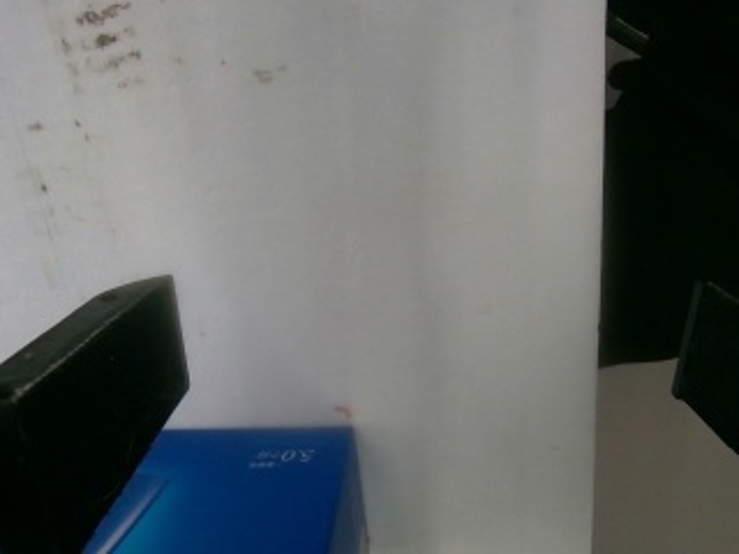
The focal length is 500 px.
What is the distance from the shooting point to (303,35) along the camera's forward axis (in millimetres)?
241

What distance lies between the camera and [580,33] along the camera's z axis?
0.230 m

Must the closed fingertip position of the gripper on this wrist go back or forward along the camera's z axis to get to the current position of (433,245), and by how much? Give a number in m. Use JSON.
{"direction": "forward", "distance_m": 0.151}

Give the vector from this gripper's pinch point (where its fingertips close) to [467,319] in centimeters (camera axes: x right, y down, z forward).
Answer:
(4.2, 1.6, 16.2)

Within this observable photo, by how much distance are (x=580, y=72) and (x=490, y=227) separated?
0.276 ft

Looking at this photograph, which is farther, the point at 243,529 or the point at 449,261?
the point at 449,261

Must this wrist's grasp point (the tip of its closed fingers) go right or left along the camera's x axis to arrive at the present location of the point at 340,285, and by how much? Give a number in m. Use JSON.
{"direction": "left", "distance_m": 0.027}

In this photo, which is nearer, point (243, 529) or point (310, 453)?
point (243, 529)

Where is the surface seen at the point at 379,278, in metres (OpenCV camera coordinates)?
(0.006, 0.001, 0.272)

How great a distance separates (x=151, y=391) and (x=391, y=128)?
0.196 metres

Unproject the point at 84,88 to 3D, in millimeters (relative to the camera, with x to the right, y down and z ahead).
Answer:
(-145, -96, 257)

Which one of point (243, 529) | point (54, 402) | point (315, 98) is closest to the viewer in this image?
point (54, 402)

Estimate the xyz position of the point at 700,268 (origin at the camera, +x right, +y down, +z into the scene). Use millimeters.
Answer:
(233, -6, 345)

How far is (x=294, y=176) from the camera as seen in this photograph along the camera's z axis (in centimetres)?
26.0

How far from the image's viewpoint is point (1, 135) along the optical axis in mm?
267

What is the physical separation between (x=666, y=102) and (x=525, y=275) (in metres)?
0.200

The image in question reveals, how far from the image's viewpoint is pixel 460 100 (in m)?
0.243

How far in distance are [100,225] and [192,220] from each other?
0.173ft

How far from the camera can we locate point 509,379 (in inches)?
11.16

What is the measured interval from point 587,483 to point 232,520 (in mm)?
207

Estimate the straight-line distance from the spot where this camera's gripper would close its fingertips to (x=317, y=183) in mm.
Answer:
162

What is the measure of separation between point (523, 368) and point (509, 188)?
4.00 inches

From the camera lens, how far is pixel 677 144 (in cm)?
34.7

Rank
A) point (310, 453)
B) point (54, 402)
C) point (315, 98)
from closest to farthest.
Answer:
point (54, 402) < point (315, 98) < point (310, 453)

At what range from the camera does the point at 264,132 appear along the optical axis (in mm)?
255

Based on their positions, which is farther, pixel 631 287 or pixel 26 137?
pixel 631 287

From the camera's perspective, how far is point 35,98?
0.853 ft
